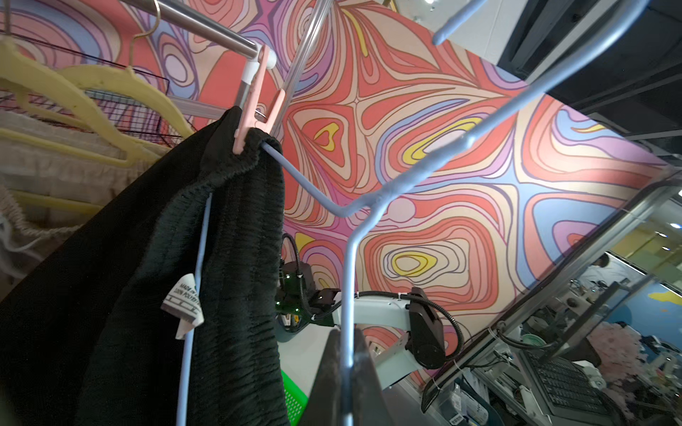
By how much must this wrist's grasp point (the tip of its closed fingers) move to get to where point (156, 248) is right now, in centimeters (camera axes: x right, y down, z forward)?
(-10.3, -3.0, 3.6)

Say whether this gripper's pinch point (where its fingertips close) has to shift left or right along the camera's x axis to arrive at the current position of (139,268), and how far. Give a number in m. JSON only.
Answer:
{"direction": "left", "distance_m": 0.109}

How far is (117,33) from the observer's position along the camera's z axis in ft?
1.531

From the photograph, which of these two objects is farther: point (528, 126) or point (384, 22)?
point (384, 22)

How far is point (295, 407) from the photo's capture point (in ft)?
1.859

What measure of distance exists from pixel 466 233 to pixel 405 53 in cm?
53.9

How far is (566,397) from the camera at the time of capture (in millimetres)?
630

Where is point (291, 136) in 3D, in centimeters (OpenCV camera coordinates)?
(-19.8, -26.9, 92.9)

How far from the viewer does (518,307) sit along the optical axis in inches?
27.27

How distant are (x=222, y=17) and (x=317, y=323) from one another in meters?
0.754

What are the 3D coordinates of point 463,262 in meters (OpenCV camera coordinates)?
(0.378, 0.155, 0.746)

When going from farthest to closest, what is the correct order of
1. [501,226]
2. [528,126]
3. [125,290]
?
1. [501,226]
2. [528,126]
3. [125,290]

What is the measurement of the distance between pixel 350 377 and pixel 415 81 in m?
0.788

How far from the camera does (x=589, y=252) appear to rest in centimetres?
60.3

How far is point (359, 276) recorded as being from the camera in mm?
896

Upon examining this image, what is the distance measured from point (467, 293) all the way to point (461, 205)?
267mm

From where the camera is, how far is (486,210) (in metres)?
0.696

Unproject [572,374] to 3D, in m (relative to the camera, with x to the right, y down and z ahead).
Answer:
(0.687, 0.461, 0.709)

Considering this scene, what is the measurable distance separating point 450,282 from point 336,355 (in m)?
0.799

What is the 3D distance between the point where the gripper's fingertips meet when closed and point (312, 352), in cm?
78.5

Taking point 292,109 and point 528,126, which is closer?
point 528,126

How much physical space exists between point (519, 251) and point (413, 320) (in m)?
0.413

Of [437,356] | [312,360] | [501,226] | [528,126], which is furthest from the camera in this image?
[312,360]

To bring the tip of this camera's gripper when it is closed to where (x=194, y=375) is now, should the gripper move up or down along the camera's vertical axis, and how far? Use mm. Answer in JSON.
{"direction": "down", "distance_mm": 24}

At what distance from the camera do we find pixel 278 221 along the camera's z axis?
0.151 m

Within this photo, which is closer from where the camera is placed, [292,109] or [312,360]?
[312,360]

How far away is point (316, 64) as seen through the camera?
0.840 m
